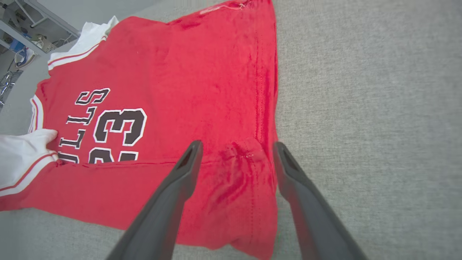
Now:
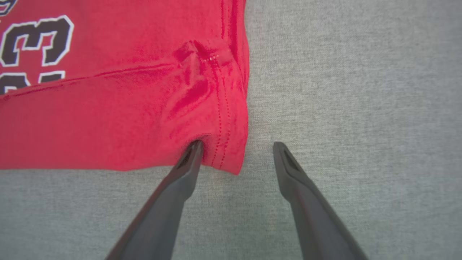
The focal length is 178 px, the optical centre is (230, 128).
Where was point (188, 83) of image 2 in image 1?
[229, 182]
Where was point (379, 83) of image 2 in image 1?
[408, 183]
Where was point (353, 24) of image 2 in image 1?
[379, 122]
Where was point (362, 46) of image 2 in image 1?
[389, 144]
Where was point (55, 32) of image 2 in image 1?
[133, 120]
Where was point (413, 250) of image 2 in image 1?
out of view
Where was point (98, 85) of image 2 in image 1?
[161, 167]
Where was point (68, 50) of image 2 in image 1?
[141, 136]
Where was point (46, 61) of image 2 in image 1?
[125, 142]
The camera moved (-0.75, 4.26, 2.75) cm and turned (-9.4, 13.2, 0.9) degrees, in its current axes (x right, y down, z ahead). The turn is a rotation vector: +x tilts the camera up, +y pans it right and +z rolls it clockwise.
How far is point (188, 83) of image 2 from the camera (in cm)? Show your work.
Match in image 1: (229, 182)
Lens distortion: small
With the camera's turn undone = (229, 182) rotated by (9.4, -13.2, -0.9) degrees = (189, 153)
Shift in y = 153 - 83 = 70 px
Pixels from centre = 153 - 128 = 25 px
Depth = (focal length × move down - pixels from centre × move ahead) / shift = (178 × 4.26 - 25 × 2.75) / 70 = (758.28 - 68.75) / 70 = 689.53 / 70 = 9.9 cm
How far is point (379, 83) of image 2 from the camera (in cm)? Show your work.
Match in image 1: (408, 183)
Lens distortion: too large to triangulate
Estimated depth ≈ 11.1 cm
